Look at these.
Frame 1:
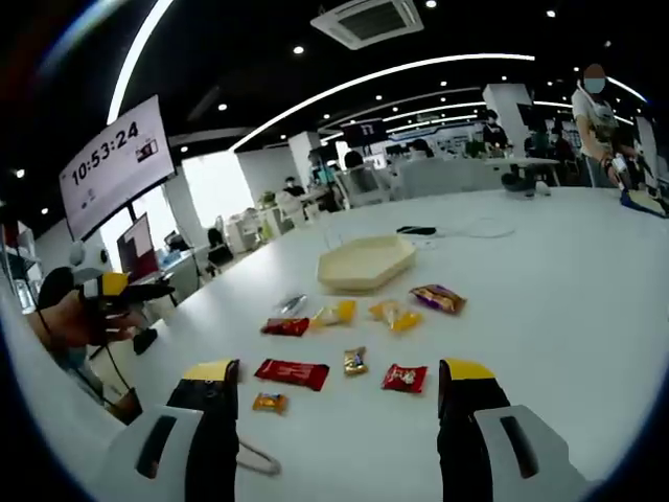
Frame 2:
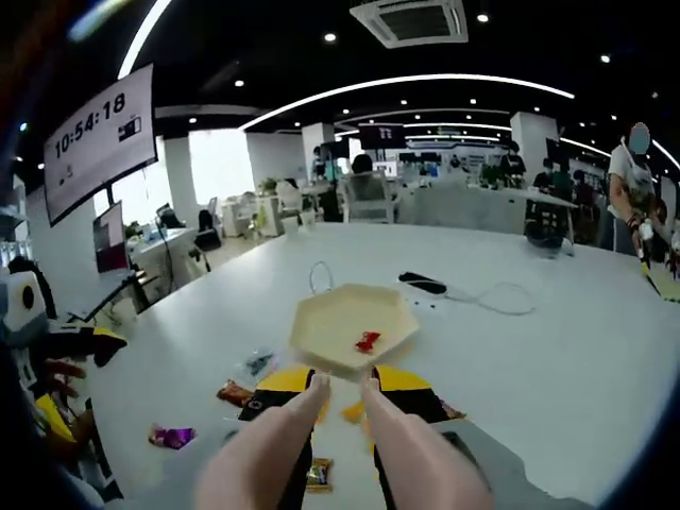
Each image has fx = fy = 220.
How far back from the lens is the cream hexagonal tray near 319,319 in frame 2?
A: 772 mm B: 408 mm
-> B
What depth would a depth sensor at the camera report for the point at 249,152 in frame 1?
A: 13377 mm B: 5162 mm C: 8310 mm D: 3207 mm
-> B
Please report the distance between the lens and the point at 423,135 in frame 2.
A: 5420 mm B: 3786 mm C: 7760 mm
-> A
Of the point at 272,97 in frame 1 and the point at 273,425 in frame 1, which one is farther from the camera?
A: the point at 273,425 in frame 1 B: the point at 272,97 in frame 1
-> B
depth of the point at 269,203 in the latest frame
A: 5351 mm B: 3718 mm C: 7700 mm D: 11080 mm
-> B
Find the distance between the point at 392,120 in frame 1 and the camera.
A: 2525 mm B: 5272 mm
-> B
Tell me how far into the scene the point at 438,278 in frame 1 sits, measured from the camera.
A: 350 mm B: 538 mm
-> A
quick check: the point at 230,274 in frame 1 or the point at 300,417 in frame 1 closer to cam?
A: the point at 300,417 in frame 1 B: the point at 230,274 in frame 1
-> A
